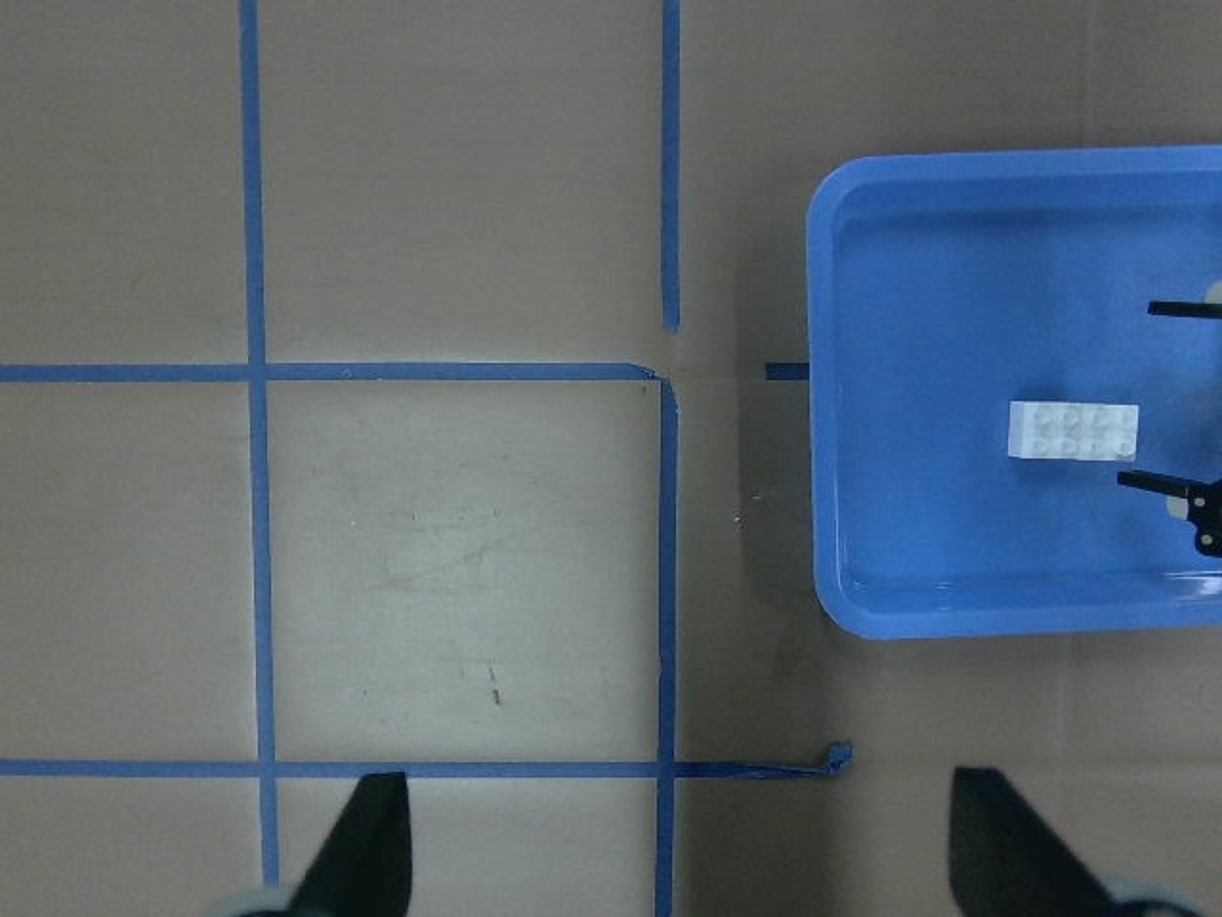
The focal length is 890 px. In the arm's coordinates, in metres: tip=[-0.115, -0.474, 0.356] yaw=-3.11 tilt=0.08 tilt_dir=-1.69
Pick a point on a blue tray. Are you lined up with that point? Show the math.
Blue tray: pixel (982, 281)
Going straight down, the gripper lands at: (634, 539)
Error right in the image ≈ 0.206 m
Error up in the image ≈ 0.146 m
Image right, in the arm's axes = (cos(yaw), sin(yaw)) = (cos(-3.11), sin(-3.11)) = (-1.000, -0.032)
Image up, in the arm's axes = (-sin(yaw), cos(yaw)) = (0.032, -1.000)
Move = error right × image right + error up × image up = 0.206 × (-1.000, -0.032) + 0.146 × (0.032, -1.000) = (-0.201, -0.153) m
Target = tip + move = (-0.115, -0.474) + (-0.201, -0.153) = (-0.316, -0.627) m
Distance to move = √((-0.201)² + (-0.153)²) = 0.253 m
Lined up (within 0.02 m)? 0.253 ≥ 0.02, so no
